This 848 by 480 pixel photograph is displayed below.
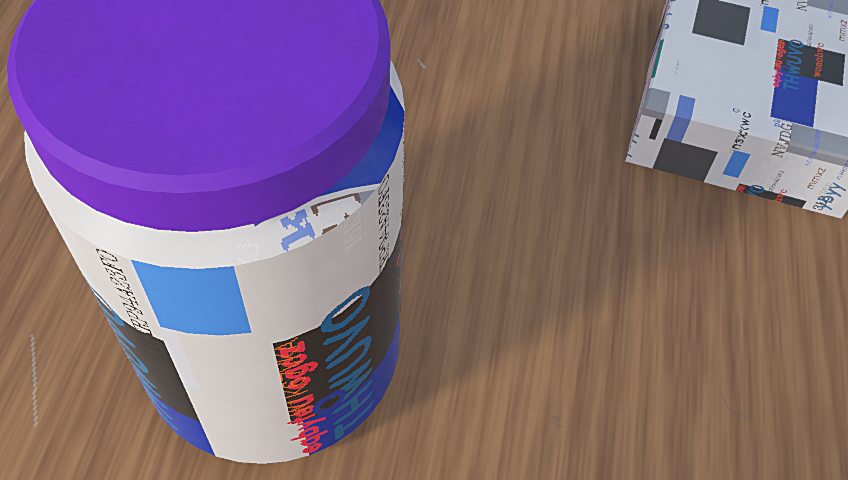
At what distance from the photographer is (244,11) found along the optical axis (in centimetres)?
16.3

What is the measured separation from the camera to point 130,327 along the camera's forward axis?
0.186 metres

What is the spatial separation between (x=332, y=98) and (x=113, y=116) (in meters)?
0.036

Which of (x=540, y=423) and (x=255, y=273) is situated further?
(x=540, y=423)

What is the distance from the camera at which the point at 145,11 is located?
16.2 centimetres

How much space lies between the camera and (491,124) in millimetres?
312

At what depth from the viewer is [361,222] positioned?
16.9cm

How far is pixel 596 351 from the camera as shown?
265 mm

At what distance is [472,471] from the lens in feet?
0.801

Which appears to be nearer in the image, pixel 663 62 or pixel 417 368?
pixel 417 368

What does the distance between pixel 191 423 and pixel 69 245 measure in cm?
6.8

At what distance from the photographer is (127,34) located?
0.159 metres

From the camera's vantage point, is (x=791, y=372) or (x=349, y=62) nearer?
(x=349, y=62)

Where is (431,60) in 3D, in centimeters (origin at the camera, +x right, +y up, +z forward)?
(0.3, 6.5, 32.8)

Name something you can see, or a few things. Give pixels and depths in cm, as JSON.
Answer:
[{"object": "jar", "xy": [228, 203], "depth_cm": 14.7}]

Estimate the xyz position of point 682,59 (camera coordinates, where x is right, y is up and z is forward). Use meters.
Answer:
(0.084, 0.059, 0.293)

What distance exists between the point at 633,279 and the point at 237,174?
6.58 inches

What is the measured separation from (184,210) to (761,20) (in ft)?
0.756
